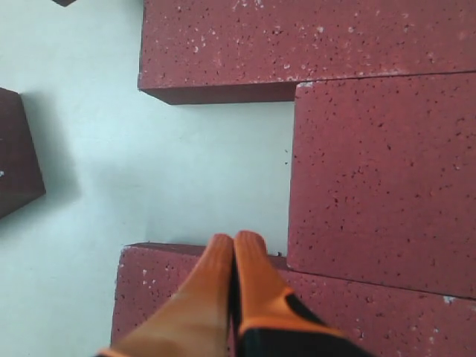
<question>What direction, left or right, puts the gripper in line with the brick at pixel 392,321?</question>
<answer>Right, as far as I can tell.</answer>
<question>What vertical correction in the tool frame aligns the tool tip with the brick at pixel 392,321? Roughly is fine.</question>
<answer>Moving 8cm down aligns it.</answer>
<question>Is the gripper going to be short of the brick at pixel 392,321 even after moving 3cm in the direction it points?</question>
<answer>yes</answer>
